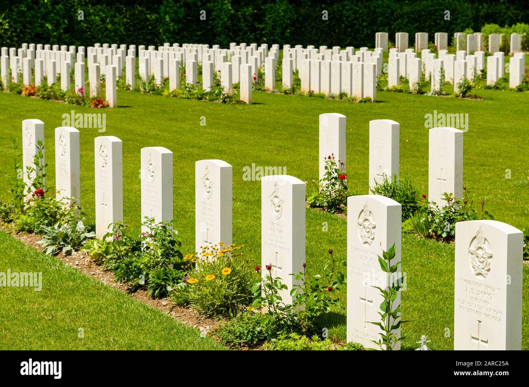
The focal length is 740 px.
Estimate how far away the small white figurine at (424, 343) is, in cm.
537.5
